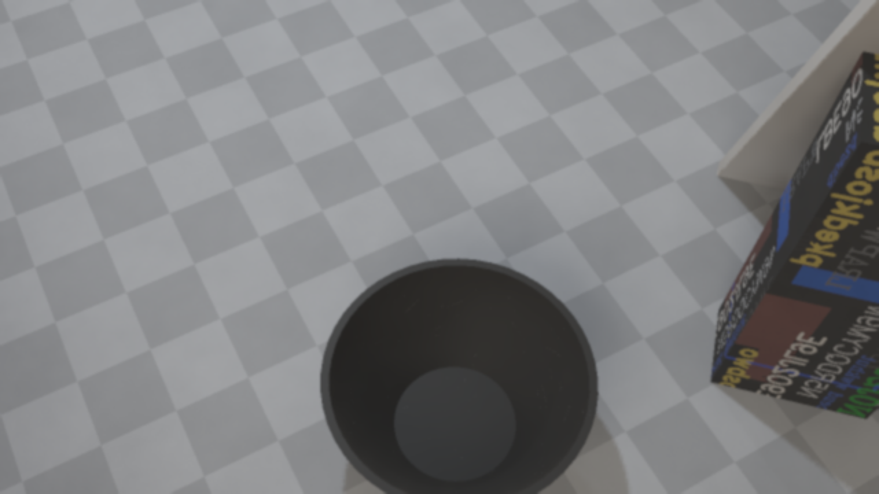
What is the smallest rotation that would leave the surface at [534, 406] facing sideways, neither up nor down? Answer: approx. 32 deg
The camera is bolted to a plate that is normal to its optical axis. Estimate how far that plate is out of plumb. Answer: approx. 57 deg
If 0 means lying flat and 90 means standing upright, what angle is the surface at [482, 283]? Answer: approx. 69 deg
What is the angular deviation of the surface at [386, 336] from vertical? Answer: approx. 29 deg
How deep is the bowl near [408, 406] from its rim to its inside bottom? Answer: approx. 4.9 cm
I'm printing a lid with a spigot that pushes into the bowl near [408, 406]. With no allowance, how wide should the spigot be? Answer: approx. 10.6 cm
